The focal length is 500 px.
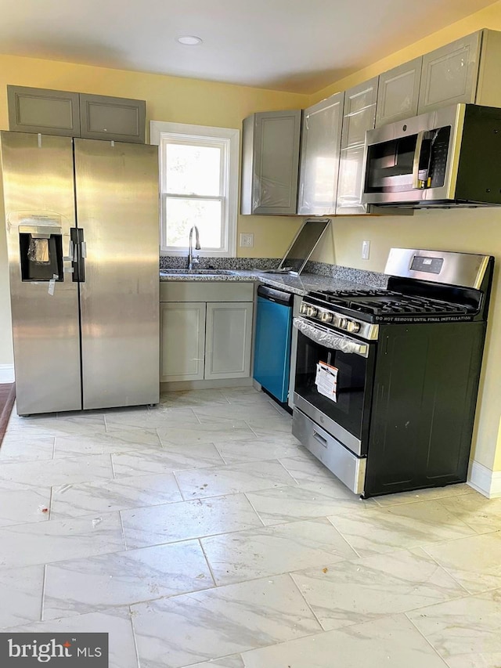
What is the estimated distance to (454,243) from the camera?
2717 millimetres

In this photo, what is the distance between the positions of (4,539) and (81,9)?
2.75 metres

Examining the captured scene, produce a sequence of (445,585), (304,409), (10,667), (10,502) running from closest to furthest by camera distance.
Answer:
(10,667), (445,585), (10,502), (304,409)

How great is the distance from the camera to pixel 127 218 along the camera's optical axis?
10.7 feet

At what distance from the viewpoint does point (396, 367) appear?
7.81 ft

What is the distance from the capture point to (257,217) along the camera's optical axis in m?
4.37

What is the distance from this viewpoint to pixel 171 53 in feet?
11.2

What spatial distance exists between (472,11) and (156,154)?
1.95 m

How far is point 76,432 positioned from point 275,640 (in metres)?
1.99

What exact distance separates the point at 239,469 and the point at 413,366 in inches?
43.1

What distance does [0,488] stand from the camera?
2.47 metres

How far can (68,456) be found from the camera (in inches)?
112

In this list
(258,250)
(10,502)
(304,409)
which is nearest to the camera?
(10,502)

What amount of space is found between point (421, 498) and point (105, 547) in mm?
1552

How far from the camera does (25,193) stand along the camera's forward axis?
3070 mm

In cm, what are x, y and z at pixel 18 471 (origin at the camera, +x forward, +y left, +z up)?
(264, 123, -73)

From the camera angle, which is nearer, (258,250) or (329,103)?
(329,103)

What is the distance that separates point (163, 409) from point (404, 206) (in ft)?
6.95

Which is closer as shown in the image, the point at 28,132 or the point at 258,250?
the point at 28,132

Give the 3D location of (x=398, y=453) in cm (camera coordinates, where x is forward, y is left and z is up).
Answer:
(248, -73, -59)

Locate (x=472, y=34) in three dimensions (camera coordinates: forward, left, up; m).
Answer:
(2.22, -0.99, 1.33)

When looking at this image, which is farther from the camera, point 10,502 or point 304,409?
point 304,409

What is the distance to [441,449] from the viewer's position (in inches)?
101
